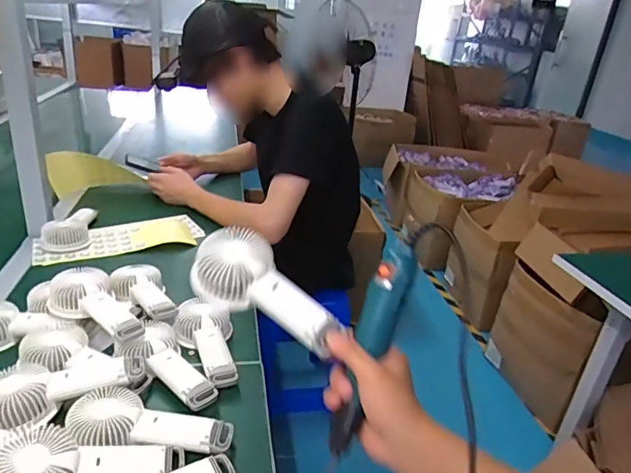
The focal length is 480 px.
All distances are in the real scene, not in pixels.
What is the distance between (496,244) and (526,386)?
539 mm

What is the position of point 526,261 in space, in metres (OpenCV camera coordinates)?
(0.720, 0.086, 1.625)

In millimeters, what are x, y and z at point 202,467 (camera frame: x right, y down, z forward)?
(-115, 236, 485)

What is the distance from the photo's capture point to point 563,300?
4.733ft

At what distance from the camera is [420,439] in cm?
40.5

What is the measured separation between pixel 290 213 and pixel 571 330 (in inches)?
37.97

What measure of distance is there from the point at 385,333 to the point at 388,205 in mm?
2411

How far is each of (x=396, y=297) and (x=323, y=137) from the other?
72.7cm

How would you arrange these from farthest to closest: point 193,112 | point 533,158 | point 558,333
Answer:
1. point 193,112
2. point 533,158
3. point 558,333

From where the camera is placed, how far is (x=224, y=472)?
1.625 ft

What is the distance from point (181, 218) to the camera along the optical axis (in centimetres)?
107.0

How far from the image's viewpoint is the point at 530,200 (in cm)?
173.1

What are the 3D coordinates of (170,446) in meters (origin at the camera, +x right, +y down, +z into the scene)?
(-0.157, 0.227, 0.513)

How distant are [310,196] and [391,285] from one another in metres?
0.765

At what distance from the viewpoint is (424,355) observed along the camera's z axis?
4.123ft

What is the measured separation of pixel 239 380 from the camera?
2.073 feet

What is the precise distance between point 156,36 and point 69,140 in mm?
687

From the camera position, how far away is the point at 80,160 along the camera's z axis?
1.126 metres

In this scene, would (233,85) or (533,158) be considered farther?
(533,158)

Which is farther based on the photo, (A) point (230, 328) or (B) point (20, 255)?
(B) point (20, 255)

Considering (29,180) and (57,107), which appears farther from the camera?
(57,107)

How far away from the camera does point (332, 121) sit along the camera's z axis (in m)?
1.107

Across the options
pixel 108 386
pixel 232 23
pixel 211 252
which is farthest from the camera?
pixel 232 23
